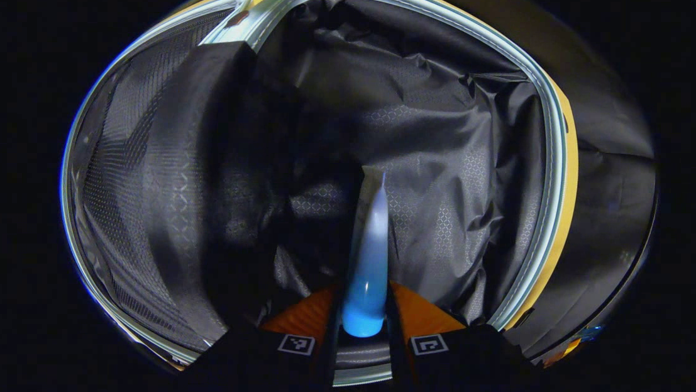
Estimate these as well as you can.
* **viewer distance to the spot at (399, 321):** 9 cm
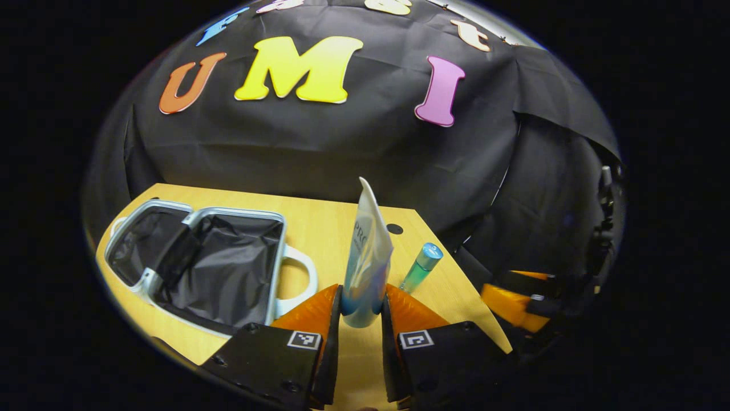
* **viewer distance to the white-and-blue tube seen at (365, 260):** 10 cm
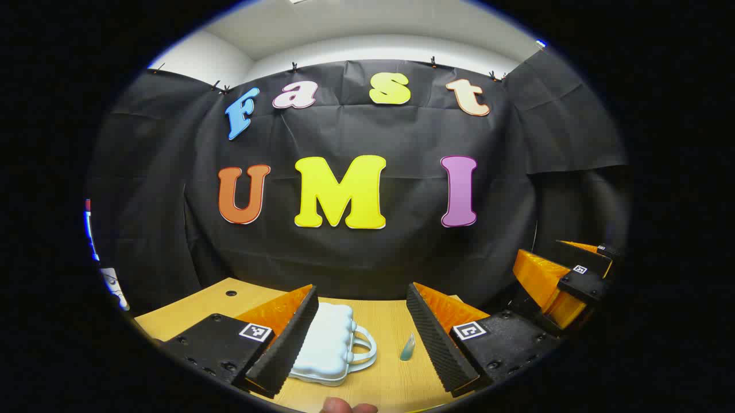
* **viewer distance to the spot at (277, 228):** 60 cm
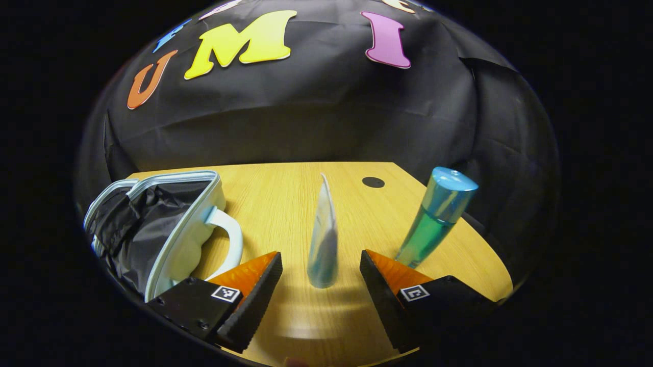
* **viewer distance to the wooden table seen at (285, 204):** 26 cm
